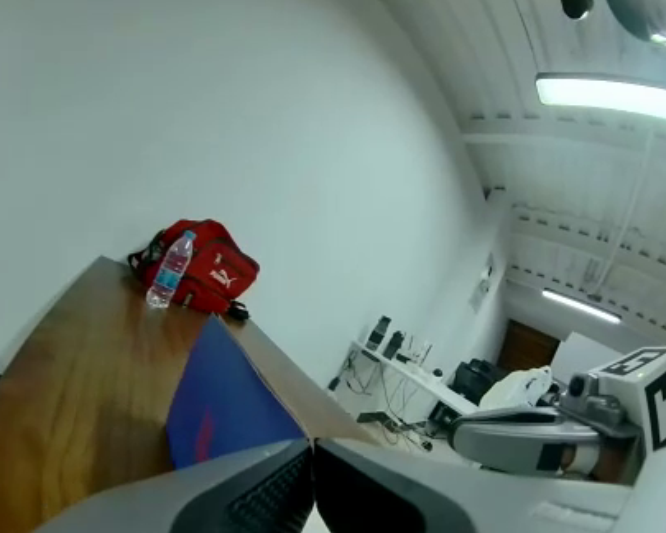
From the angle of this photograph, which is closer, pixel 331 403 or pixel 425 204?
pixel 331 403

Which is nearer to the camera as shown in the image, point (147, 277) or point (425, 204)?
point (147, 277)

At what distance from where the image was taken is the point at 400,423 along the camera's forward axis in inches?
83.64

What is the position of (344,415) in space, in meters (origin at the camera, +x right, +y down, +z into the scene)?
(0.032, 0.318, 0.474)

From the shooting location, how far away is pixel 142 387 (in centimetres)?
24.0

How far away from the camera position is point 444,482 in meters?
0.053

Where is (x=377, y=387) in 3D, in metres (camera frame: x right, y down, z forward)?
(0.350, 0.884, 1.697)

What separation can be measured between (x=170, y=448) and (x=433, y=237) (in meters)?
2.121

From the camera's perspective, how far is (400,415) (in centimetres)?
212.6

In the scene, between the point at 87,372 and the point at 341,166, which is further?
the point at 341,166

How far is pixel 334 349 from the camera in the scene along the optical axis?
155.0 centimetres

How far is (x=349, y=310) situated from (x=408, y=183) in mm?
919

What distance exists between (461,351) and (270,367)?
2805mm

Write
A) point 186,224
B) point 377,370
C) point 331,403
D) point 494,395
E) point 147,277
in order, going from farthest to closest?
point 377,370
point 494,395
point 186,224
point 147,277
point 331,403

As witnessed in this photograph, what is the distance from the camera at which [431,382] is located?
134.5 cm

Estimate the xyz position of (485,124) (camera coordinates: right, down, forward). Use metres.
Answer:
(1.264, -1.220, 1.877)

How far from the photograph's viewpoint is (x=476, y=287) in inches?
93.33

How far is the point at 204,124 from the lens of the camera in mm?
835

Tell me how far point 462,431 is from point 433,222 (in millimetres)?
2001

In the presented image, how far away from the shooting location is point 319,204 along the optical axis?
124.4 centimetres

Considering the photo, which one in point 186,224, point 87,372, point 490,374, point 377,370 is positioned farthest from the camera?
point 490,374

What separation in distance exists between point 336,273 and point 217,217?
71.0cm

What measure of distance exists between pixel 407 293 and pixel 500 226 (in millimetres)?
1471
